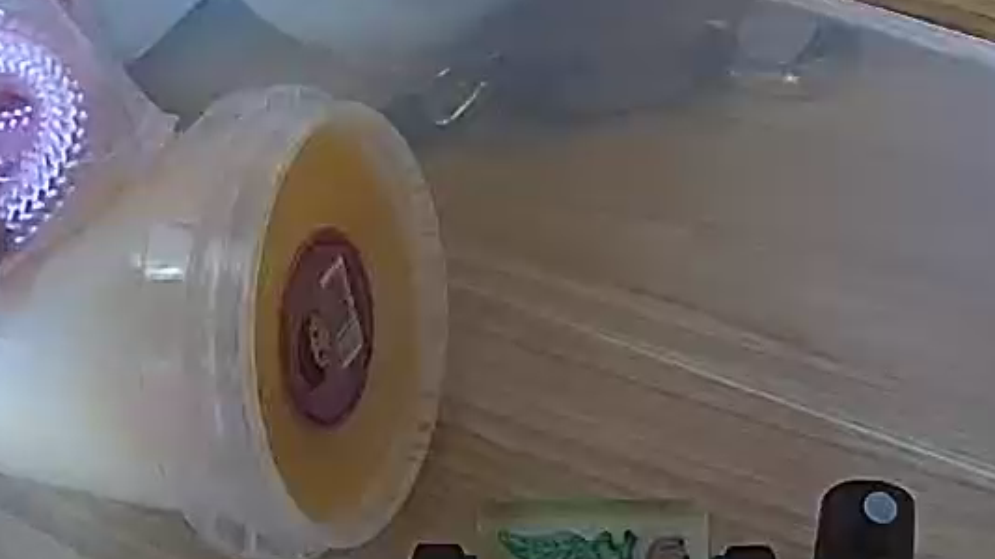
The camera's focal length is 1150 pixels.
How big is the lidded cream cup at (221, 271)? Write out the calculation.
Actual size ≈ 6.1 cm
Edges: (139, 508), (287, 86)
Size in pixels = √((287 - 139)² + (508 - 86)²) = 447 px
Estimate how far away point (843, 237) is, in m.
0.184
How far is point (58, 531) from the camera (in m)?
0.187
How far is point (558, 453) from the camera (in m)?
0.195
